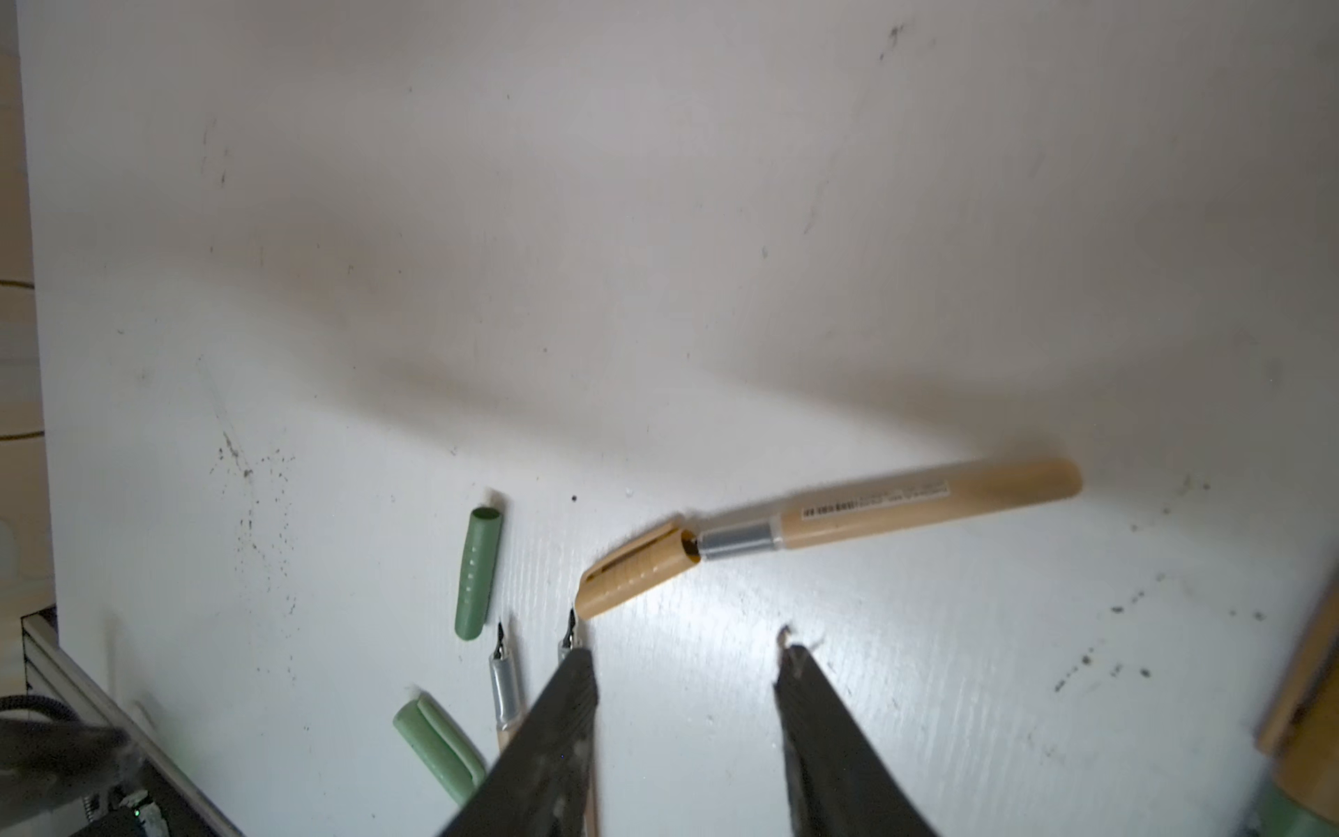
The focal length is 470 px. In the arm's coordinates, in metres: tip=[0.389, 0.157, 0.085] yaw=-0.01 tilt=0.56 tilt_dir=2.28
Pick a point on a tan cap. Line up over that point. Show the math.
Tan cap: at (638, 568)
Spot straight below the gripper: (762, 550)
Gap right in the image ≈ -0.045 m
Gap up in the image ≈ -0.010 m
Image right, in the arm's axes = (cos(yaw), sin(yaw)) = (cos(-0.01), sin(-0.01)) = (1.000, -0.010)
Image up, in the arm's axes = (-sin(yaw), cos(yaw)) = (0.010, 1.000)
Move = gap right · image right + gap up · image up = -0.045 · (1.000, -0.010) + (-0.010) · (0.010, 1.000) = (-0.045, -0.010) m
Goal = tip + move = (0.389, 0.157) + (-0.045, -0.010) = (0.344, 0.147) m
Distance to move = √((-0.045)² + (-0.010)²) = 0.046 m
Lined up before the move (within 0.02 m)? 0.046 ≥ 0.02, so no
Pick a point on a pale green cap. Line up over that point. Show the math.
Pale green cap: at (438, 746)
Spot straight below the gripper: (762, 550)
Gap right in the image ≈ -0.162 m
Gap up in the image ≈ -0.115 m
Image right, in the arm's axes = (cos(yaw), sin(yaw)) = (cos(-0.01), sin(-0.01)) = (1.000, -0.010)
Image up, in the arm's axes = (-sin(yaw), cos(yaw)) = (0.010, 1.000)
Move = gap right · image right + gap up · image up = -0.162 · (1.000, -0.010) + (-0.115) · (0.010, 1.000) = (-0.163, -0.113) m
Goal = tip + move = (0.389, 0.157) + (-0.163, -0.113) = (0.226, 0.044) m
Distance to move = √((-0.163)² + (-0.113)²) = 0.198 m
Lined up before the move (within 0.02 m)? 0.198 ≥ 0.02, so no
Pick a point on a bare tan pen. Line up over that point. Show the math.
Bare tan pen: at (505, 687)
Spot straight below the gripper: (762, 550)
Gap right in the image ≈ -0.115 m
Gap up in the image ≈ -0.073 m
Image right, in the arm's axes = (cos(yaw), sin(yaw)) = (cos(-0.01), sin(-0.01)) = (1.000, -0.010)
Image up, in the arm's axes = (-sin(yaw), cos(yaw)) = (0.010, 1.000)
Move = gap right · image right + gap up · image up = -0.115 · (1.000, -0.010) + (-0.073) · (0.010, 1.000) = (-0.116, -0.072) m
Goal = tip + move = (0.389, 0.157) + (-0.116, -0.072) = (0.273, 0.085) m
Distance to move = √((-0.116)² + (-0.072)²) = 0.137 m
Lined up before the move (within 0.02 m)? 0.137 ≥ 0.02, so no
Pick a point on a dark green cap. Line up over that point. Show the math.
Dark green cap: at (478, 574)
Spot straight below the gripper: (762, 550)
Gap right in the image ≈ -0.127 m
Gap up in the image ≈ -0.025 m
Image right, in the arm's axes = (cos(yaw), sin(yaw)) = (cos(-0.01), sin(-0.01)) = (1.000, -0.010)
Image up, in the arm's axes = (-sin(yaw), cos(yaw)) = (0.010, 1.000)
Move = gap right · image right + gap up · image up = -0.127 · (1.000, -0.010) + (-0.025) · (0.010, 1.000) = (-0.127, -0.024) m
Goal = tip + move = (0.389, 0.157) + (-0.127, -0.024) = (0.262, 0.133) m
Distance to move = √((-0.127)² + (-0.024)²) = 0.129 m
Lined up before the move (within 0.02 m)? 0.129 ≥ 0.02, so no
